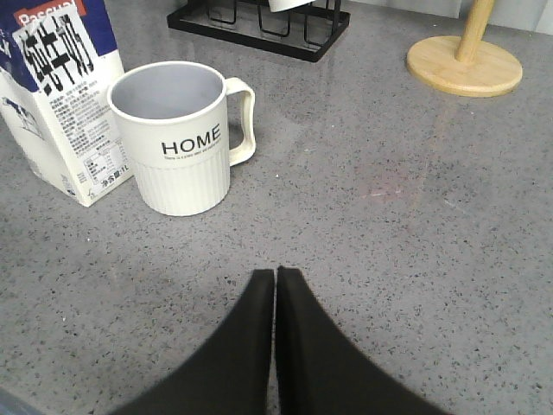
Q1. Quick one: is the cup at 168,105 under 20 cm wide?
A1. Yep.

